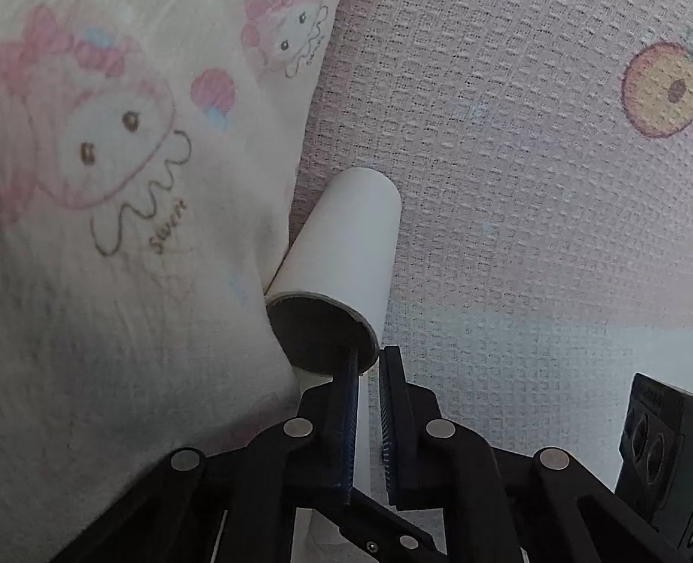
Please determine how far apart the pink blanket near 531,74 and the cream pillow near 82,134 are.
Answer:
approximately 188 millimetres
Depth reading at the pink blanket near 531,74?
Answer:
approximately 147 millimetres
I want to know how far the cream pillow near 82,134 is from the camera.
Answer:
approximately 41 millimetres
